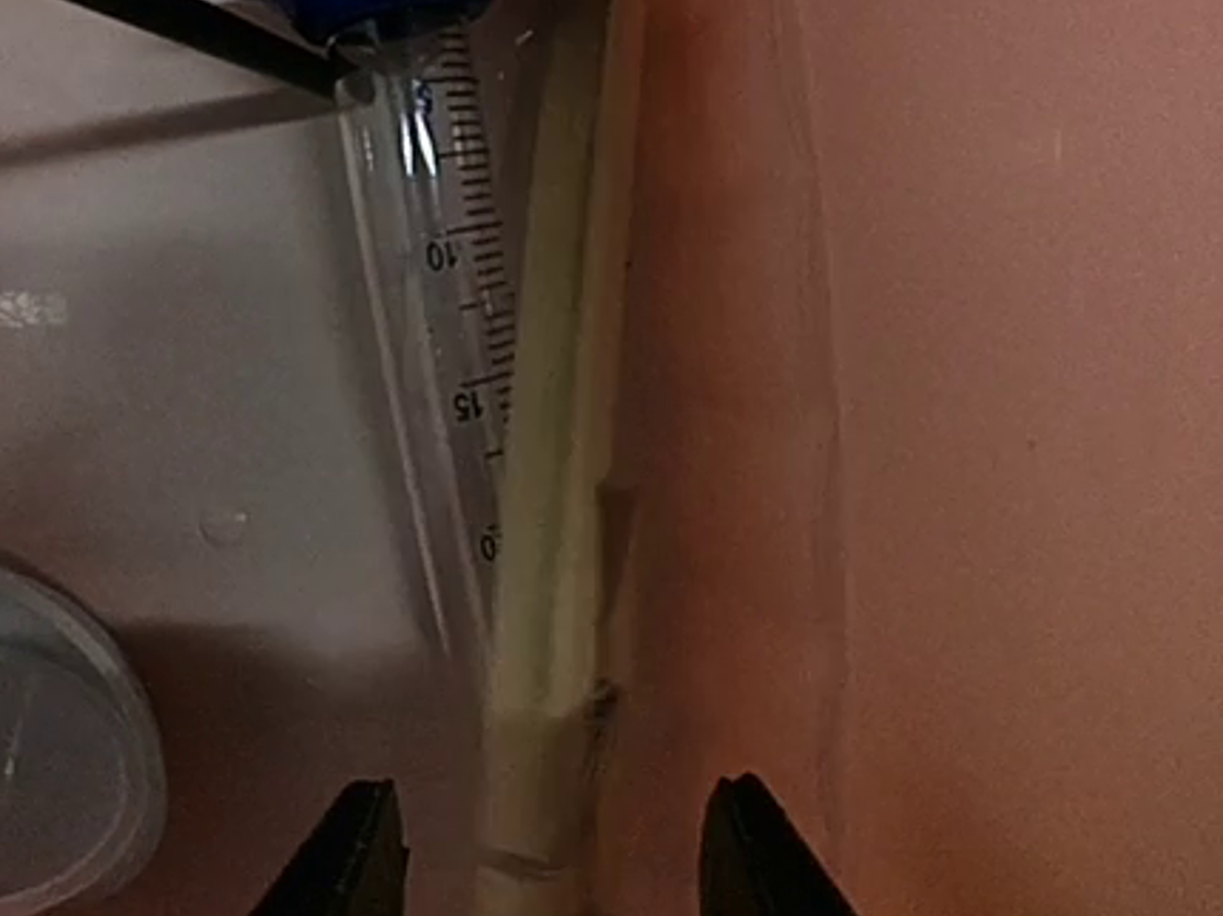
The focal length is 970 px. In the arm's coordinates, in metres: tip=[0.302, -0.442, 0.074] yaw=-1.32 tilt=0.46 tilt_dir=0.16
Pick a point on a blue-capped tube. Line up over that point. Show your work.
Blue-capped tube: at (456, 314)
Going straight down, the gripper lands at: (538, 649)
Error right in the picture: about -0.012 m
Error up in the picture: about 0.056 m
Picture right, in the arm's axes = (cos(yaw), sin(yaw)) = (cos(-1.32), sin(-1.32)) = (0.248, -0.969)
Picture up, in the arm's axes = (-sin(yaw), cos(yaw)) = (0.969, 0.248)
Move = error right * picture right + error up * picture up = -0.012 * (0.248, -0.969) + 0.056 * (0.969, 0.248) = (0.051, 0.026) m
Goal = tip + move = (0.302, -0.442) + (0.051, 0.026) = (0.353, -0.416) m
Distance to move = sqrt(0.051^2 + 0.026^2) = 0.057 m
Lined up to begin with (within 0.02 m)? 0.057 >= 0.02, so no
